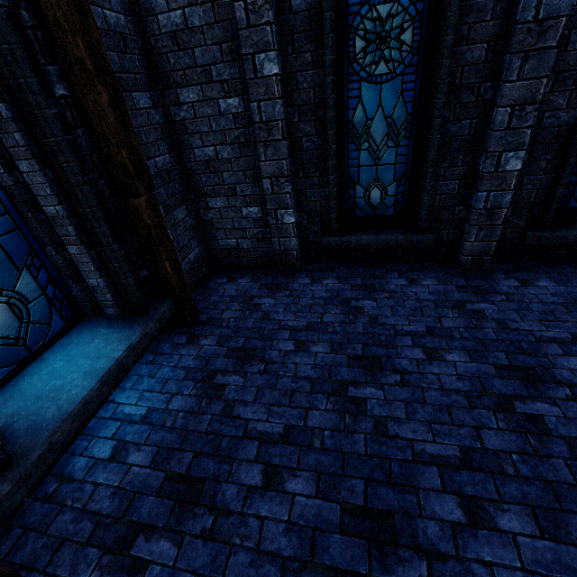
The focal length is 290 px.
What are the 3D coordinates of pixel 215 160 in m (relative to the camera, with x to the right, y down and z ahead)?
(-1.11, -1.95, 4.41)

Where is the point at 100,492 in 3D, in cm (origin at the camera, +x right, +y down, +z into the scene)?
(-159, 173, 245)

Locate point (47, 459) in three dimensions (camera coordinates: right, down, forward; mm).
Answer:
(-1876, 1329, 2244)

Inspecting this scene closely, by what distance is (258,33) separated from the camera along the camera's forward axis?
3398 millimetres

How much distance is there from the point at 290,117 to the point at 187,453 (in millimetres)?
4270

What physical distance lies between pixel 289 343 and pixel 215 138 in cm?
315

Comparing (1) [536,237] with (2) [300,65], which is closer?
(2) [300,65]

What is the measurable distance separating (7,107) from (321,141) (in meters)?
3.35

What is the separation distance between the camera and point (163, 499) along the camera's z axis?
235cm

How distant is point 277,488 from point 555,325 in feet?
11.8

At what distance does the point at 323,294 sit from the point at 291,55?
3189 millimetres

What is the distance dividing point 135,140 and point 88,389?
2.51m

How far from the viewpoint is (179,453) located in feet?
8.70

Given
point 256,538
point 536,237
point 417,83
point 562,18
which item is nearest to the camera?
point 256,538

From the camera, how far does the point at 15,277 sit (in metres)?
2.70

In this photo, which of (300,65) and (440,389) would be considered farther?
(300,65)

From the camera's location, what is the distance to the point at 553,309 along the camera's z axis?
11.8ft

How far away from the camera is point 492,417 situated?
259cm

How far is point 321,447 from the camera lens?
2.54 metres

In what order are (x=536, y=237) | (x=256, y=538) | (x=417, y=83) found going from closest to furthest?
(x=256, y=538) < (x=417, y=83) < (x=536, y=237)

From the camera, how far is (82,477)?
257 cm

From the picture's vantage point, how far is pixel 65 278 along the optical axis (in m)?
3.11

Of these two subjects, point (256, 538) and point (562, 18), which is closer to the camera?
point (256, 538)
